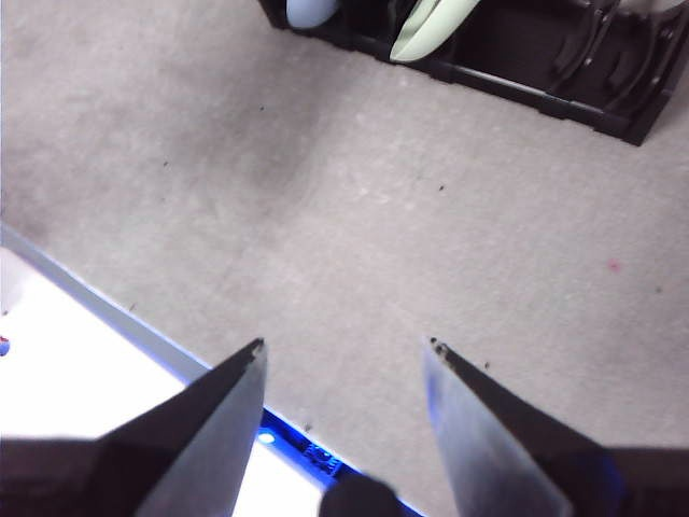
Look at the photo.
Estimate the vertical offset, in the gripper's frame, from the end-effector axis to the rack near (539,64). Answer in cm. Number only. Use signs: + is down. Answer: -7.6
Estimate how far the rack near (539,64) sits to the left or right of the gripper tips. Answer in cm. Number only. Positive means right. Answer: 17.8
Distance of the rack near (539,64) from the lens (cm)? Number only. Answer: 46.3
